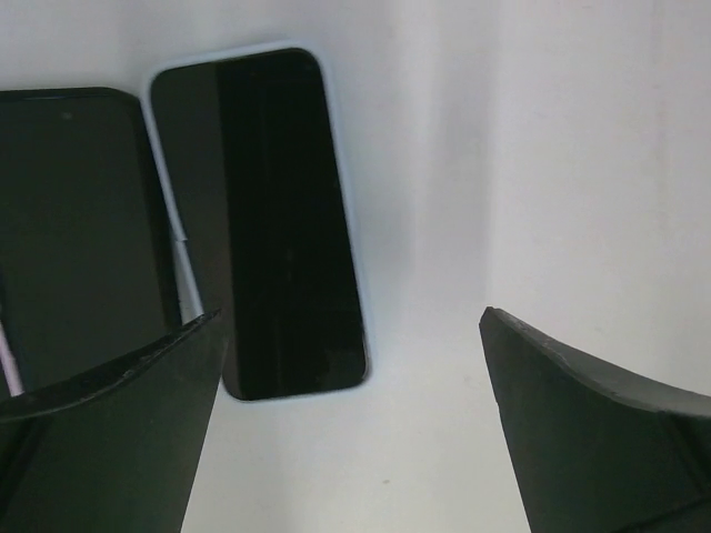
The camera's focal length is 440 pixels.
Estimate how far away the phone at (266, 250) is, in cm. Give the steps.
Actual span ≈ 14.9 cm
Endpoints: (226, 52), (296, 394)
Span in pixels = √((296 - 226)² + (394 - 52)²) = 349 px
Distance from the camera = focal length × actual span / span in pixels = 440 × 14.9 / 349 = 18.8 cm
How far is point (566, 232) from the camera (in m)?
0.198
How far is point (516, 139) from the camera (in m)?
0.188
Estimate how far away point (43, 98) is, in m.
0.168
